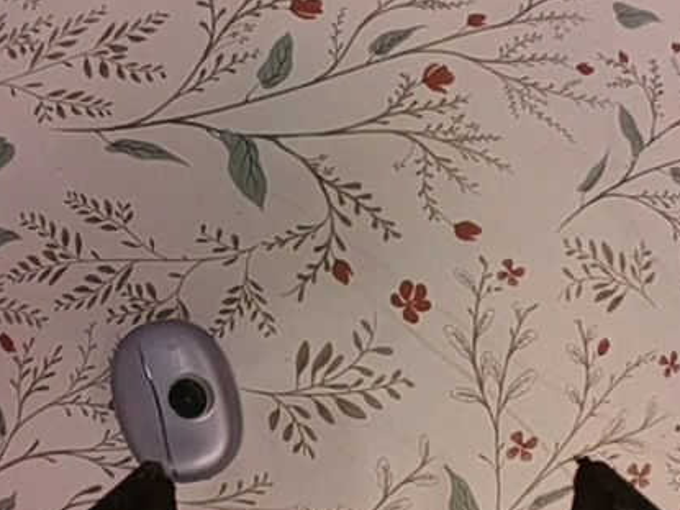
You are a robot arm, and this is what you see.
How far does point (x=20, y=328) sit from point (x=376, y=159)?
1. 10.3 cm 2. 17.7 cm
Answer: 2. 17.7 cm
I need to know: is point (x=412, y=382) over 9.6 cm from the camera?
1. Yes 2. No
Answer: 1. Yes
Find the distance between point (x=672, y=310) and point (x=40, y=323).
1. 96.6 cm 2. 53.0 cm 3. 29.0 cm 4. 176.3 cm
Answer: 3. 29.0 cm
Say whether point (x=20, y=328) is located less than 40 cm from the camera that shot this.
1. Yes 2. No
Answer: 1. Yes
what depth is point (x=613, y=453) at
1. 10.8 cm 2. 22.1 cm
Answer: 2. 22.1 cm
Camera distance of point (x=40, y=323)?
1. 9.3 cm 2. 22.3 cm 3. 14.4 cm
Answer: 2. 22.3 cm
